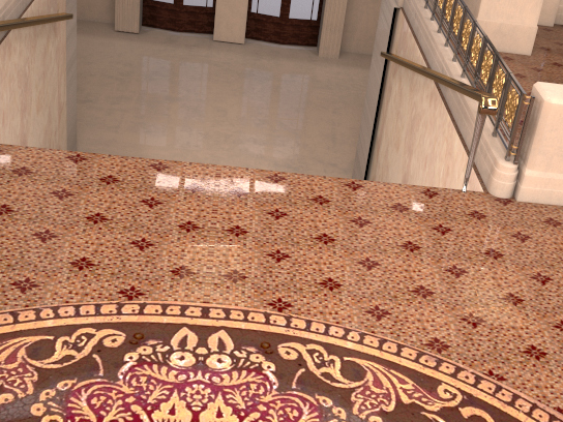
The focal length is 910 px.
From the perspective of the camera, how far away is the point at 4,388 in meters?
4.33

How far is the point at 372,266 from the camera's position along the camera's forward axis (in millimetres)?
5660

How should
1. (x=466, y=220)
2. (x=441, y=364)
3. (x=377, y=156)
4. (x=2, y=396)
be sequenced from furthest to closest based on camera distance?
(x=377, y=156)
(x=466, y=220)
(x=441, y=364)
(x=2, y=396)

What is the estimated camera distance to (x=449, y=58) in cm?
875

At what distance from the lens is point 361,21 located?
18.7 metres

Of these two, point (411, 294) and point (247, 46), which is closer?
point (411, 294)

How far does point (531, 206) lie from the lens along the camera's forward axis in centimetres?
669

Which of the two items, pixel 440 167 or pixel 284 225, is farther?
pixel 440 167

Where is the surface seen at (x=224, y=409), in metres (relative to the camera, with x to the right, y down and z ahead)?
(-0.27, 0.95, 4.35)

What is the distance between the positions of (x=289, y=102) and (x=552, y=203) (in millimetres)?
9678

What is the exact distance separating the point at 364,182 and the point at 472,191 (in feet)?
2.71

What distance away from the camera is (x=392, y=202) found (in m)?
6.48

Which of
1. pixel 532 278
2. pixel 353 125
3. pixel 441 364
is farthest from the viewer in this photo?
pixel 353 125

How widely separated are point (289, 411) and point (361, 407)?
14.5 inches

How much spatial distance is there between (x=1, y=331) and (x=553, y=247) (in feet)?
11.8

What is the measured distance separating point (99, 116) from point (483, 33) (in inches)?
324

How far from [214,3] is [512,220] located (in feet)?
42.8

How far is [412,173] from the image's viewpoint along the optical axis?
9.47 metres

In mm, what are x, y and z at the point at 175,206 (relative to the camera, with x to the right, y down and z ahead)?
(-690, -28, 6055)

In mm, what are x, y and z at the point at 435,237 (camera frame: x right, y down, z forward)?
(1037, 178, 6090)

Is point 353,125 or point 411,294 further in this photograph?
point 353,125

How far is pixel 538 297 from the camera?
555 centimetres

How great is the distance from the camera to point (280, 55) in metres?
18.2
